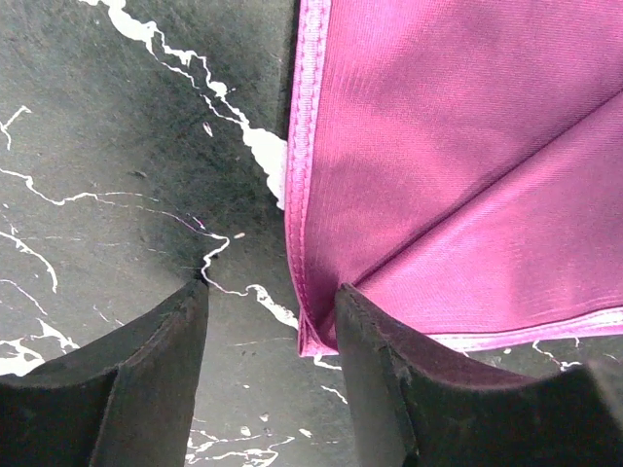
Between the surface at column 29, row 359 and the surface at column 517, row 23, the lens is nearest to the surface at column 517, row 23.
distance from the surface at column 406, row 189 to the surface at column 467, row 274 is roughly 46 millimetres
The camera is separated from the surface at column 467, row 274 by 162 millimetres.
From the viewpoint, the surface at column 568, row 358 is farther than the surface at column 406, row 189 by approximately 64 millimetres.
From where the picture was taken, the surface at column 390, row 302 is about 161 millimetres away.
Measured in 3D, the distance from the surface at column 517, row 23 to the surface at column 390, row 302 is 97 millimetres.
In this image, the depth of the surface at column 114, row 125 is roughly 115 millimetres.
